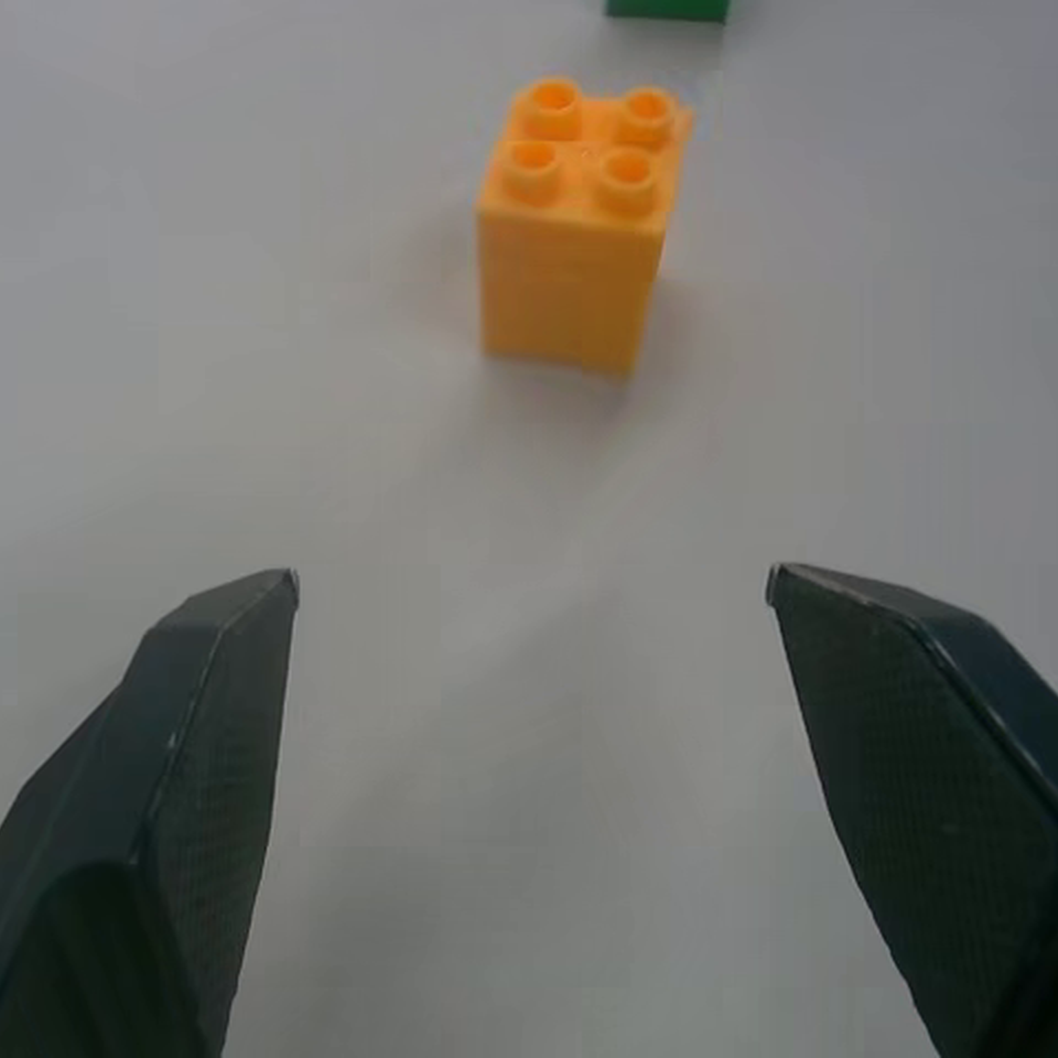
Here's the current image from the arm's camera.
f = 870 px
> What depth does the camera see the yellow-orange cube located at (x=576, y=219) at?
Approx. 14 cm
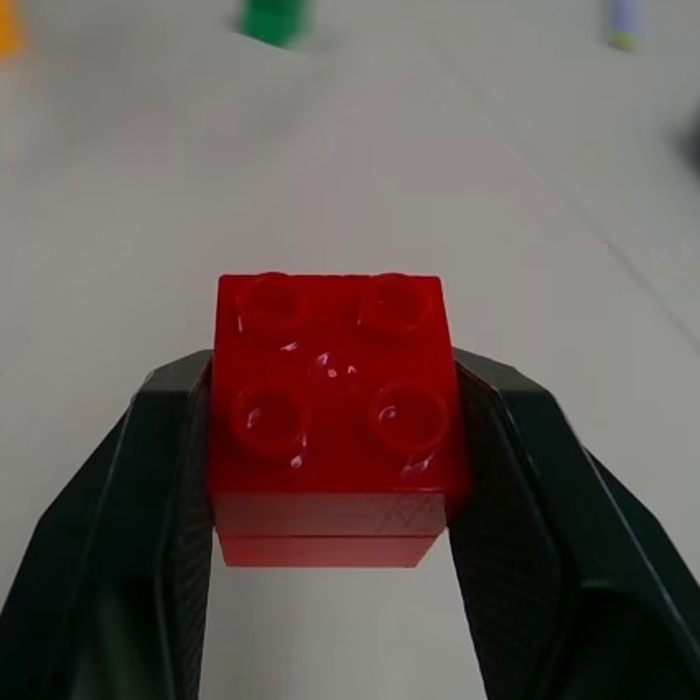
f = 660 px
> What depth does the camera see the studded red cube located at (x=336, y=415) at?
Approx. 8 cm
